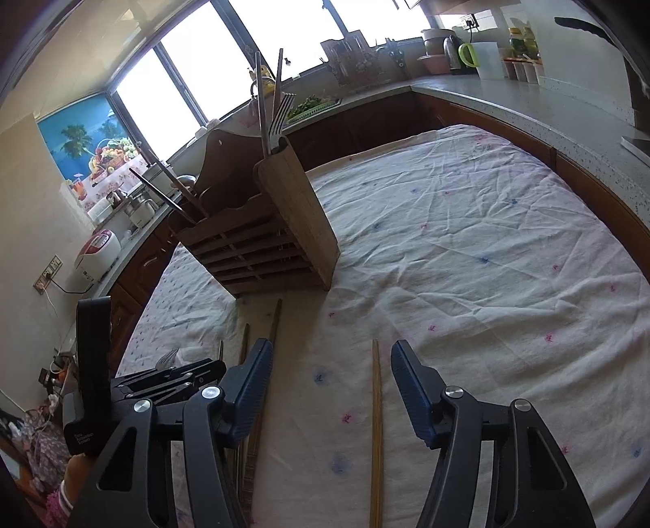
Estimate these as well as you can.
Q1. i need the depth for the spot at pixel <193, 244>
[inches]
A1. 9.7 in

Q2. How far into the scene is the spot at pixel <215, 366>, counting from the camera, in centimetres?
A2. 22.2 cm

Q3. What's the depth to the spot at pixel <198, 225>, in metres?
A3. 0.220 m

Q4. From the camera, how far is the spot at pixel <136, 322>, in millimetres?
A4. 895 mm

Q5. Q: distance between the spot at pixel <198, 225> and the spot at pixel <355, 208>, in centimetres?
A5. 20.7 cm

